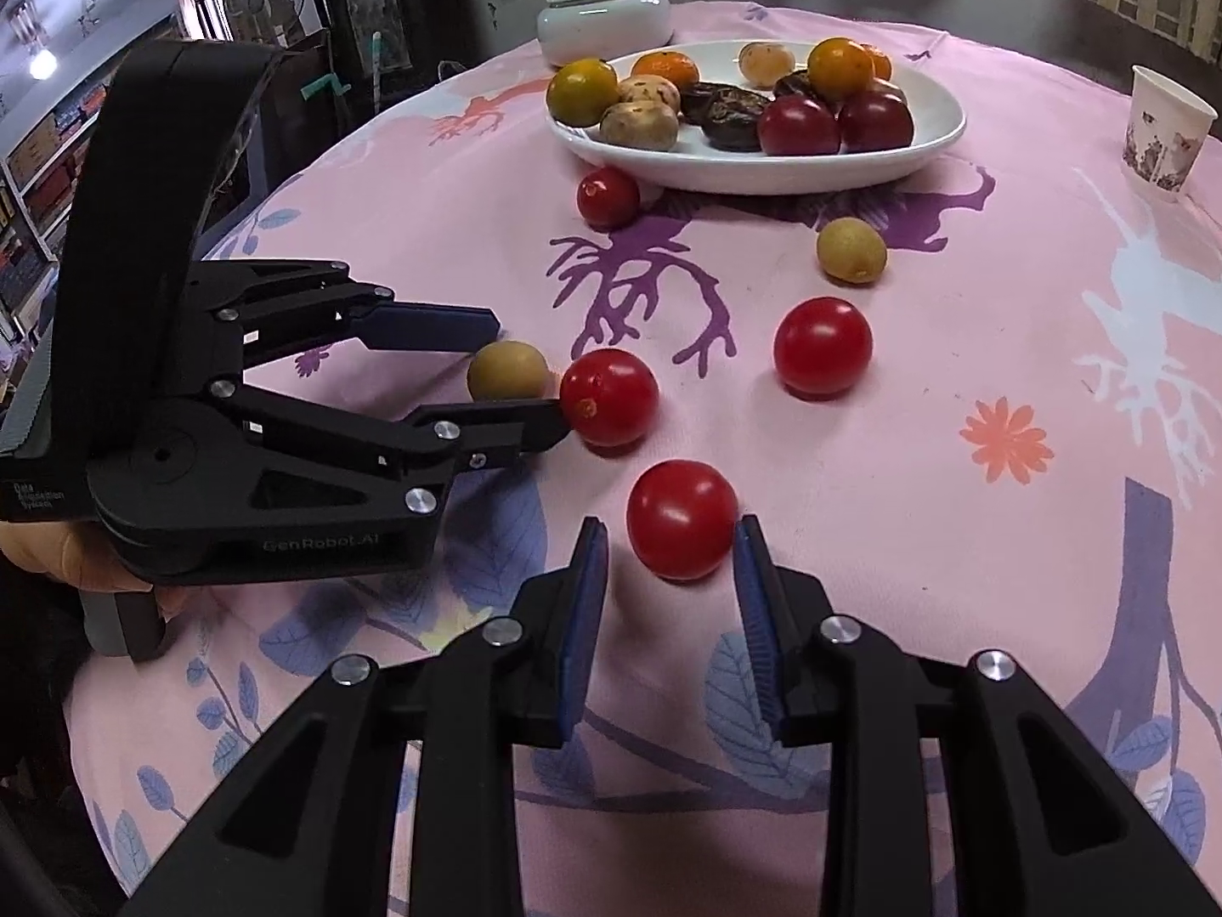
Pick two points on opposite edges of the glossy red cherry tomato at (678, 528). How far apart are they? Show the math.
Physical span ≈ 3.1 cm
Edge pixels: (667, 581), (693, 461)
Apparent span = √((693 - 667)² + (581 - 461)²) = 123 px
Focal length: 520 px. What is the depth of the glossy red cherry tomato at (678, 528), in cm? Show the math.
Depth = focal length · physical span / apparent span = 520 · 3.1 / 123 = 13.1 cm
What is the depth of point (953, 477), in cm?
13.9
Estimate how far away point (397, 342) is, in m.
0.169
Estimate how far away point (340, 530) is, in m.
0.087
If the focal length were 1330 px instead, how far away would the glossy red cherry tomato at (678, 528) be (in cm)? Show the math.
Depth = focal length · physical span / apparent span = 1330 · 3.1 / 123 = 33.5 cm
